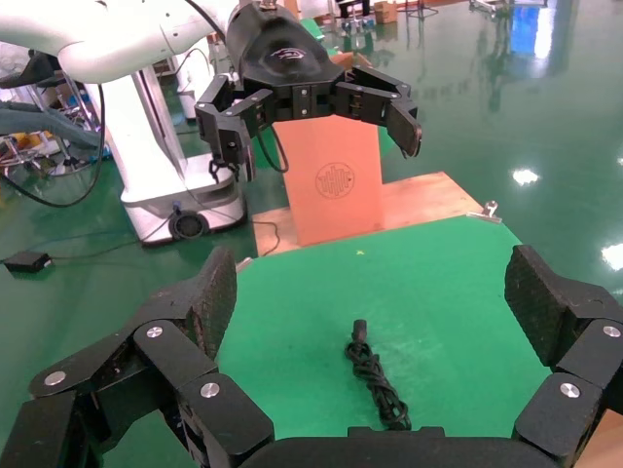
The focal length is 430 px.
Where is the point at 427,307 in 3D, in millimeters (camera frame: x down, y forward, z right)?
(123, 693, 195)

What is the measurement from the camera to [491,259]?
2.516 ft

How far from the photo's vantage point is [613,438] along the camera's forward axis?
1.544ft

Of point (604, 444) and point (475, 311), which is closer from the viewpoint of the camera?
point (604, 444)

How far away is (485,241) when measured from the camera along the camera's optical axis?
81.6cm

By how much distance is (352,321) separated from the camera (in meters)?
0.690

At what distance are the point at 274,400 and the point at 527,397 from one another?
0.339 m

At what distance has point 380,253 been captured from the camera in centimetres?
82.5

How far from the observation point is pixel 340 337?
66.4cm

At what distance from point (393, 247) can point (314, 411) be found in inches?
15.06

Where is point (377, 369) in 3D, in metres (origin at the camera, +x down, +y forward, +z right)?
(0.189, 0.586, 0.093)

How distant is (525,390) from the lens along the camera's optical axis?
54.6 cm

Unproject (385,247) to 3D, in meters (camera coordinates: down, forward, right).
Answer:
(0.026, 0.843, 0.151)

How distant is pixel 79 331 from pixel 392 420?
1.586 metres

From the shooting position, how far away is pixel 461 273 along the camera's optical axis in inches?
29.44

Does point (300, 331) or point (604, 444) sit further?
point (300, 331)

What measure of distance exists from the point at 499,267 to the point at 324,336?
13.63 inches

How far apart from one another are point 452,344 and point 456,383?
2.76 inches

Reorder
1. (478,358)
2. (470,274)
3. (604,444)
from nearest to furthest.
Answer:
(604,444)
(478,358)
(470,274)

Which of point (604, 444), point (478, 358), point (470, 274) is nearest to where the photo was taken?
point (604, 444)

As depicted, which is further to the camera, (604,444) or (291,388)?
(291,388)

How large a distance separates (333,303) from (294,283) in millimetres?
96

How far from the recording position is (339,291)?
0.755 metres
